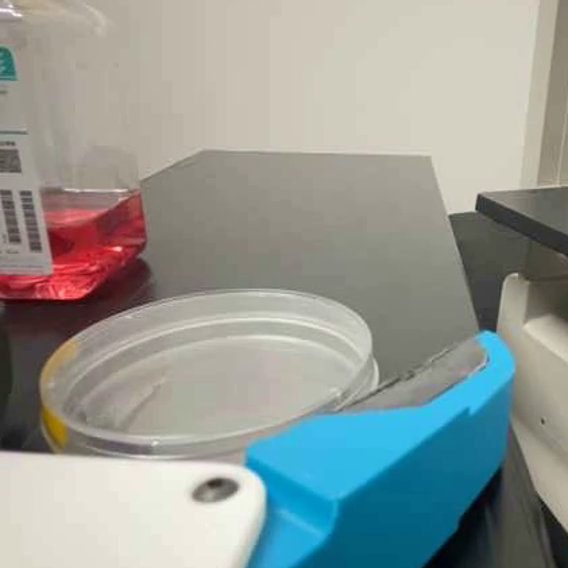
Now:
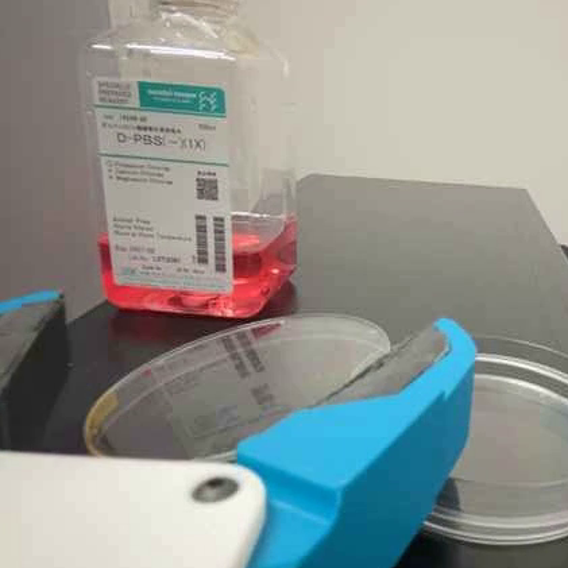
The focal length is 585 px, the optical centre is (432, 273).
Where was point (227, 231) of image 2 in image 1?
[37, 206]
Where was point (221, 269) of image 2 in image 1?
[37, 247]
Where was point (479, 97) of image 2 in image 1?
[389, 66]
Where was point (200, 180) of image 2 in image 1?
[1, 151]
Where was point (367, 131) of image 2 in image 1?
[276, 104]
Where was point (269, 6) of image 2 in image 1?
out of view
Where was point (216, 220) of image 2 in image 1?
[23, 194]
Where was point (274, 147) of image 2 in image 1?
[95, 113]
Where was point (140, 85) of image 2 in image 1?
out of view
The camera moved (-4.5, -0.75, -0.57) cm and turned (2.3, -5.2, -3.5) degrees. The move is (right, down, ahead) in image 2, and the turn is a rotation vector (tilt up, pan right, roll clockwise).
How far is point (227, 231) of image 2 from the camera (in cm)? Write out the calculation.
In image 1: (37, 206)
Lens distortion: too large to triangulate
Estimated depth ≈ 26.3 cm
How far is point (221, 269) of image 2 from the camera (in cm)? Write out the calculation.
In image 1: (37, 247)
Lens distortion: too large to triangulate
Estimated depth ≈ 26.8 cm
